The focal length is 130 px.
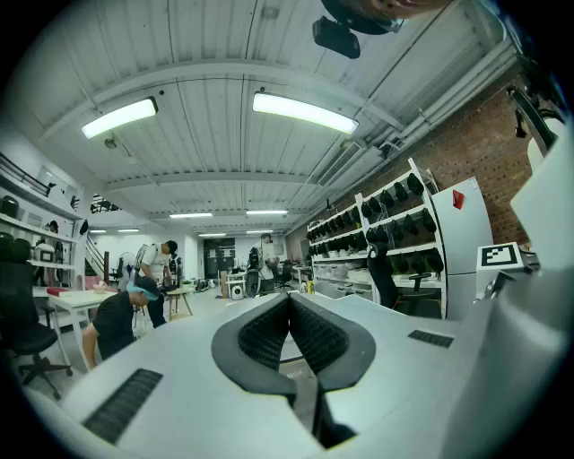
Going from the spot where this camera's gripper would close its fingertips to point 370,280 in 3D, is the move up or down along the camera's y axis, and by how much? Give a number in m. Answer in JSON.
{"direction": "down", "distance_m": 0.793}

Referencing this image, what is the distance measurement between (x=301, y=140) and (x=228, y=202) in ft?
9.763

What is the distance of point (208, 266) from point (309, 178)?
5.719 m

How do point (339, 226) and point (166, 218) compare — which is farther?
point (166, 218)

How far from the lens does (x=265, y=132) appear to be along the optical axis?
1872 millimetres

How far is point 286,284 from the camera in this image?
5.415m

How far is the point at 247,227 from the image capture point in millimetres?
6013

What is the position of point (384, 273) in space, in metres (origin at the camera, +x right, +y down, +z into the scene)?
(1.005, 0.471, 1.202)

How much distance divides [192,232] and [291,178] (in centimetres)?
519.4

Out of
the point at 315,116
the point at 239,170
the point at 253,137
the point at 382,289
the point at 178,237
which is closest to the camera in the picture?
the point at 382,289

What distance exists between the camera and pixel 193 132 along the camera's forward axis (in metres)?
1.565

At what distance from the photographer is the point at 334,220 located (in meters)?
2.856

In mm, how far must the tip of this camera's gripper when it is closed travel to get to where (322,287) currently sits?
1820

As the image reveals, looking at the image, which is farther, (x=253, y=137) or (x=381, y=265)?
(x=253, y=137)

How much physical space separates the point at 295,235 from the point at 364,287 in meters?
4.285

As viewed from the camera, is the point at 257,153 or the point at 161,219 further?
the point at 161,219

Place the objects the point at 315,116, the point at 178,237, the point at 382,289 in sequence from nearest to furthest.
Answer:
the point at 382,289 → the point at 315,116 → the point at 178,237

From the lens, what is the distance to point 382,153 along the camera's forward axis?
6.628ft

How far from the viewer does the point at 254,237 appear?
21.394 feet

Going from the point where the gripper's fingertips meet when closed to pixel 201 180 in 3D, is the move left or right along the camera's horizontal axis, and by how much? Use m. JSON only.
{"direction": "left", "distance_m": 1.786}

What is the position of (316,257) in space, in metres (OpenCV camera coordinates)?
(0.822, 0.840, 3.820)

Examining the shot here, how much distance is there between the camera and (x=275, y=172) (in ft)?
9.724

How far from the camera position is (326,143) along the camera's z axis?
2.235 meters

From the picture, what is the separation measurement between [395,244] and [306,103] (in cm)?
262.5

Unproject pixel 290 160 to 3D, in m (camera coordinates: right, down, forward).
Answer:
(0.051, -1.410, 2.606)

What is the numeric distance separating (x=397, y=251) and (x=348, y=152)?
1.830 m

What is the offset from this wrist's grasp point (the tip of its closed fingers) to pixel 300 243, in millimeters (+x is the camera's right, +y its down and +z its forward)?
(540, 599, 5852)
